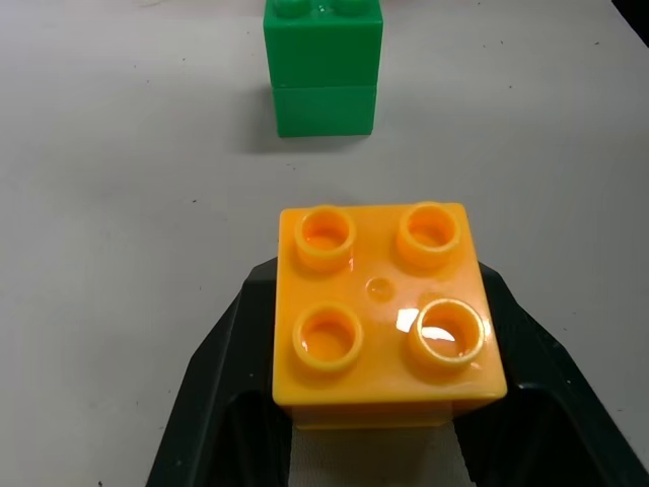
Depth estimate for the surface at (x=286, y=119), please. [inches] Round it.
5
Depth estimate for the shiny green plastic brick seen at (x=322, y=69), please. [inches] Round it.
5
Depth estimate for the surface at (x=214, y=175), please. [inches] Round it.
5
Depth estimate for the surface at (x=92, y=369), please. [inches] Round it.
4
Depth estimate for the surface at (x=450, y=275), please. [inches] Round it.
3
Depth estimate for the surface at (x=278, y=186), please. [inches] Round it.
5
